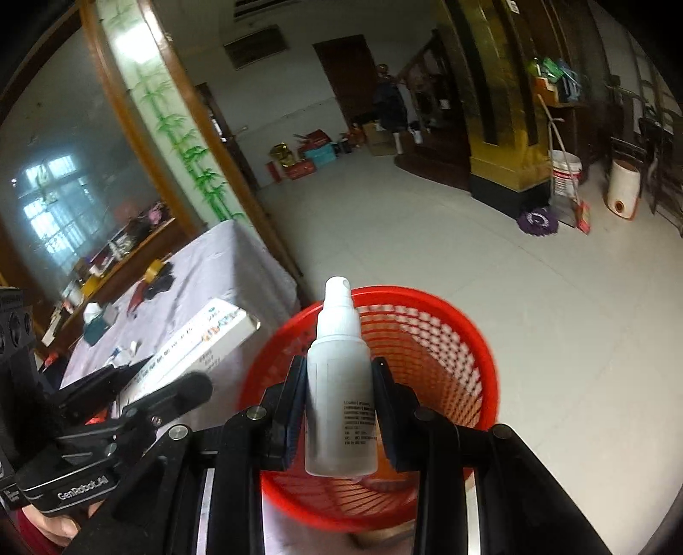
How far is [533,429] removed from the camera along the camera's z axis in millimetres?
638

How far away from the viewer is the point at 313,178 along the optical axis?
335.4 cm

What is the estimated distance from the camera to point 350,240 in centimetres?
187.2

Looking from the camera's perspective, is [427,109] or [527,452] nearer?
[527,452]

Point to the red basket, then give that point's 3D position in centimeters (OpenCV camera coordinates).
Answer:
(448,342), at (9.6, 4.1, 21.1)

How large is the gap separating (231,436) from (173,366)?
9.0 cm

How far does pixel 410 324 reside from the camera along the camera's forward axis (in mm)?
243

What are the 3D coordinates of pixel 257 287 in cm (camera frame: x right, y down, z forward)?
(-16.8, -1.6, 53.8)

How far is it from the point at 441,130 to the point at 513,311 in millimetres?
2283

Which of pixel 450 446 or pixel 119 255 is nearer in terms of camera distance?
pixel 450 446

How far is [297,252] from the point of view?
2034 mm

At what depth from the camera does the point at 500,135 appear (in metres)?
1.138

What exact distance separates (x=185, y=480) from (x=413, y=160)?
9.552 feet

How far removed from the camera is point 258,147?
3.586 m

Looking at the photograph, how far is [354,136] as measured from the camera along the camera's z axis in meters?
3.740

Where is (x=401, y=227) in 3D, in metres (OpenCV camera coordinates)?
(0.457, -0.475, 1.766)

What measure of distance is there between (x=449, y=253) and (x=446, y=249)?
39 millimetres

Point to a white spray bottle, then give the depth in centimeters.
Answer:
[339,384], 10.5 centimeters

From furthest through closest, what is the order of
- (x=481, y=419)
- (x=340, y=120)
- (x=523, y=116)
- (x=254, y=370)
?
(x=340, y=120) > (x=523, y=116) > (x=254, y=370) > (x=481, y=419)
